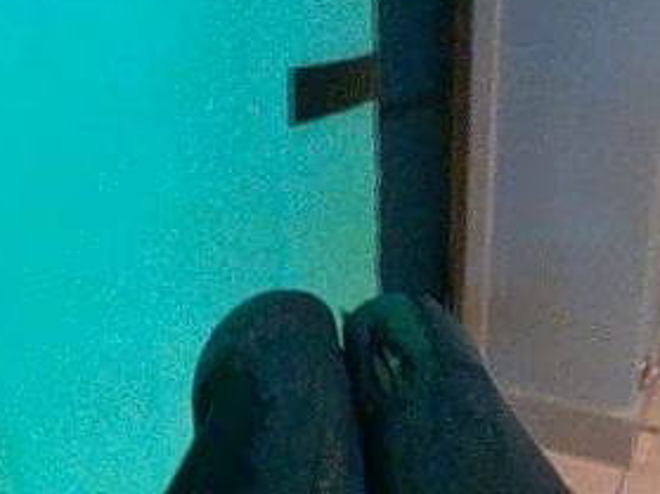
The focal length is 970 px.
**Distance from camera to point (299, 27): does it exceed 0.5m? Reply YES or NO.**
NO.

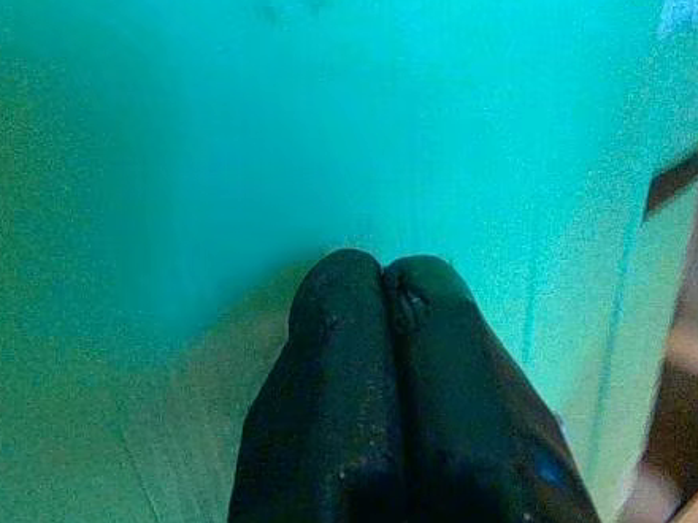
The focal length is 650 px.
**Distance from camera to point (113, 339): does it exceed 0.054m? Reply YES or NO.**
YES.

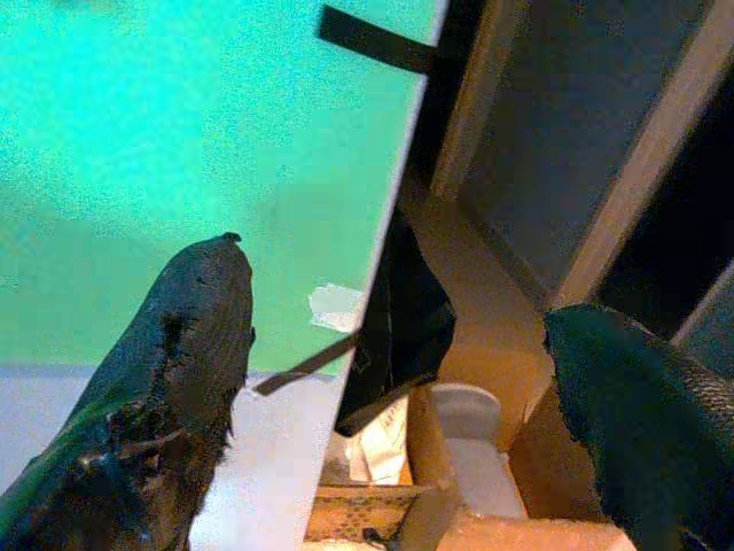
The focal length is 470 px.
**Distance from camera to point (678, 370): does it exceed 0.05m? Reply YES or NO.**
YES.

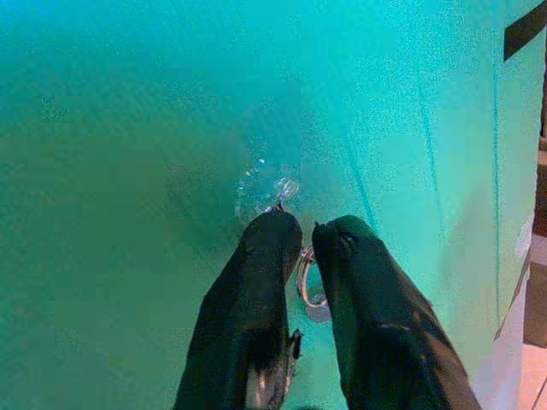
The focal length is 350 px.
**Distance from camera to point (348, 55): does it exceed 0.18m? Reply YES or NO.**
NO.

